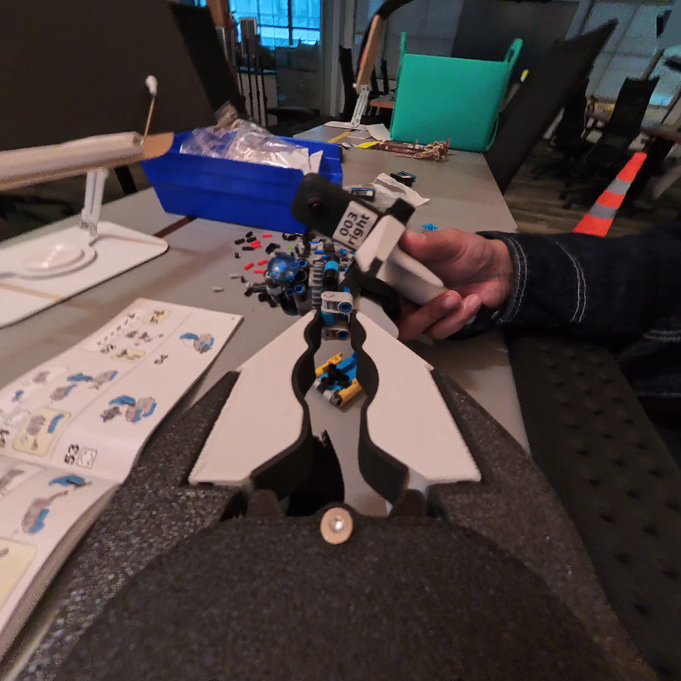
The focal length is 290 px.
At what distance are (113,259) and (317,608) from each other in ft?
1.56

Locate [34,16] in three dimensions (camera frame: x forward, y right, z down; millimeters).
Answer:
(253, -271, -287)

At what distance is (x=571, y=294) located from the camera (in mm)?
277

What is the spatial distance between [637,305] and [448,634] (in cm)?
36.9

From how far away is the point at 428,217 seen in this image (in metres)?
0.59

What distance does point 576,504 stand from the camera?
0.18 meters

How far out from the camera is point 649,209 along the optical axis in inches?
118.85

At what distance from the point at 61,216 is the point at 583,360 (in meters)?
2.64

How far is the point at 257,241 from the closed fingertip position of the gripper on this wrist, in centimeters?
35.1

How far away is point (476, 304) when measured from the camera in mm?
238

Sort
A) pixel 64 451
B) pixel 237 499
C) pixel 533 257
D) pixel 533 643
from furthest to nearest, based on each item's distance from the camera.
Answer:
pixel 533 257 → pixel 64 451 → pixel 237 499 → pixel 533 643

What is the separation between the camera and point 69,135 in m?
0.28

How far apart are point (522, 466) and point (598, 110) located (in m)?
5.19

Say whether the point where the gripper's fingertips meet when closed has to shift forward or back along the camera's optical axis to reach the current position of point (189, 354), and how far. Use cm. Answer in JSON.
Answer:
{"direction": "forward", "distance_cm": 11.9}

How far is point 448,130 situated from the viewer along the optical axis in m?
1.12

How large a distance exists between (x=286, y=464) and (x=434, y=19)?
7.21 m

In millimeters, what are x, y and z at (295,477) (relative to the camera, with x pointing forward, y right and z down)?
(72, -11, 34)

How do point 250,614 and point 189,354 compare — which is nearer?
point 250,614

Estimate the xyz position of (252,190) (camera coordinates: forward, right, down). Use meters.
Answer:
(0.443, -0.137, -0.233)

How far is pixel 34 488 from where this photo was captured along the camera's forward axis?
0.17 m

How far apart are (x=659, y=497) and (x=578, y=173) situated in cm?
448.4

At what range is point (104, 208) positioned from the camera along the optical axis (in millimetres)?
507

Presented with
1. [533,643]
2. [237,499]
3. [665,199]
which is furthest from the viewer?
[665,199]

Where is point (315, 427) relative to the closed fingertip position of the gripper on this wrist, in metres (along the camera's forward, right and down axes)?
(0.077, -0.020, 0.084)

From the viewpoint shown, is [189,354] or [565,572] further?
[189,354]

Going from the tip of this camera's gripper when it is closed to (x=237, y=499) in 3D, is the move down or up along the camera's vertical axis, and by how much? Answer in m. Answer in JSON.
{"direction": "down", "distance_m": 0.048}

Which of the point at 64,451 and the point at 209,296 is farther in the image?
the point at 209,296
